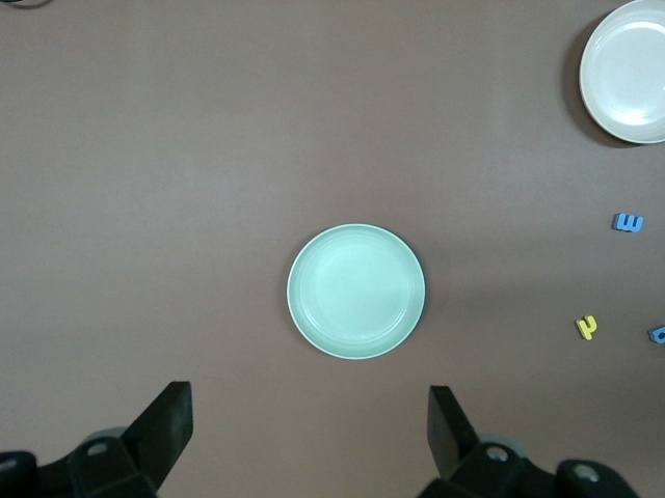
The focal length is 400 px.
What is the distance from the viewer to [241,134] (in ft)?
1.940

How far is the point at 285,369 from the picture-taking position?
0.620 m

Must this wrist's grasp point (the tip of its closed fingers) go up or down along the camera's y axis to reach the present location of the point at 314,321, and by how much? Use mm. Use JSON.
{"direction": "down", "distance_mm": 40}

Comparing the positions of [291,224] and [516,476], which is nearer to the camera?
[516,476]

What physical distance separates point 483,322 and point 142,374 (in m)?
0.531

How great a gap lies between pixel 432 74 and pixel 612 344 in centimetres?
50.2

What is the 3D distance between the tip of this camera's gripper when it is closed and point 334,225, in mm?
452

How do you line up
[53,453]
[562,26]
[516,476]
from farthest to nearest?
[53,453] > [562,26] > [516,476]

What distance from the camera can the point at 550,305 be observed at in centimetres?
61.8

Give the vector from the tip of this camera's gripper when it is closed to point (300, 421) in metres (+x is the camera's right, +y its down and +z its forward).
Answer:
(-0.044, 0.201, 0.463)

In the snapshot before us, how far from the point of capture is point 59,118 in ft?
1.921

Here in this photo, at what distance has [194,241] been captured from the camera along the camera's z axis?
602mm

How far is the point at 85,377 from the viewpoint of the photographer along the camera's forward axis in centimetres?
61.6

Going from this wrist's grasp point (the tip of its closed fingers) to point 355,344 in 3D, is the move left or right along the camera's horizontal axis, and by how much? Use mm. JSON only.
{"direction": "right", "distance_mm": 41}

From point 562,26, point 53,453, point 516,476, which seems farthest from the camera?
point 53,453

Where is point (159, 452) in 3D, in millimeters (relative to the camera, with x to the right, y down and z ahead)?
(-55, 62, 124)

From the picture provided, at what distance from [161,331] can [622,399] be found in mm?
729

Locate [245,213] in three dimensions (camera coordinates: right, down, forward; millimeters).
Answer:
(-134, -60, 600)

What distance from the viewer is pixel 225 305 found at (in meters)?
0.611

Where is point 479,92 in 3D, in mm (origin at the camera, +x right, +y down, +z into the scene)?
(212, -238, 592)

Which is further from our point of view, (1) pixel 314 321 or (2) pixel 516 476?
(1) pixel 314 321

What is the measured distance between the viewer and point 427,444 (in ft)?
2.074

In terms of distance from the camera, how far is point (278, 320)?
2.014 feet

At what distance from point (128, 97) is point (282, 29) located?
245 mm

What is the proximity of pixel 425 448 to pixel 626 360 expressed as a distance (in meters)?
0.344

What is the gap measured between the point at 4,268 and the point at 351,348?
0.536 m

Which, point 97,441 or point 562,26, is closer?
point 97,441
